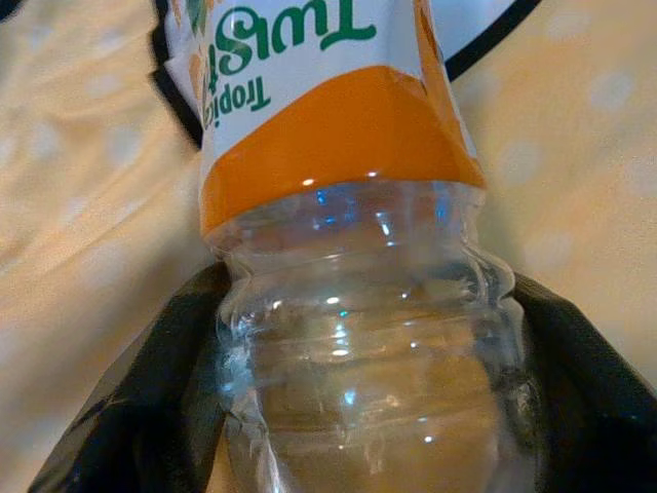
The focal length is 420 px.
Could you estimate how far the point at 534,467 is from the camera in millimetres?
71

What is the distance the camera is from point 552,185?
10.9 cm

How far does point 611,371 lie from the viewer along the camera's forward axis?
6.2 centimetres

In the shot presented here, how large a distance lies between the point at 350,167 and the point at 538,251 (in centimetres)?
6.2

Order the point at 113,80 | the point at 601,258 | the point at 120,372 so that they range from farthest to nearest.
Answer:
the point at 113,80, the point at 601,258, the point at 120,372

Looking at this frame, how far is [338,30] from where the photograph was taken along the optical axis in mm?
71

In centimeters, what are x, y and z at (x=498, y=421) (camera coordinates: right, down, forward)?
(2.8, 2.9, 6.7)

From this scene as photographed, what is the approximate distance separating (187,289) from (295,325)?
2.4 centimetres

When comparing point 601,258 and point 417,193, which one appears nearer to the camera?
point 417,193

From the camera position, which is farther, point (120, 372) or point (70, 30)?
point (70, 30)

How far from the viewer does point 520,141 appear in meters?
0.115

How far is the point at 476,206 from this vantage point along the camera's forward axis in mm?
82

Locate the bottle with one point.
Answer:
(349, 309)

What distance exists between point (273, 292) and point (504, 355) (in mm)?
41

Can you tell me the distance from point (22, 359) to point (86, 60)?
0.360 feet

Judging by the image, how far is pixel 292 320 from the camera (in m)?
0.070

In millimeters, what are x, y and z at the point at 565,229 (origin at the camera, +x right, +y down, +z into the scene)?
(60, -4, 104)

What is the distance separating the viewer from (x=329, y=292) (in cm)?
7.0
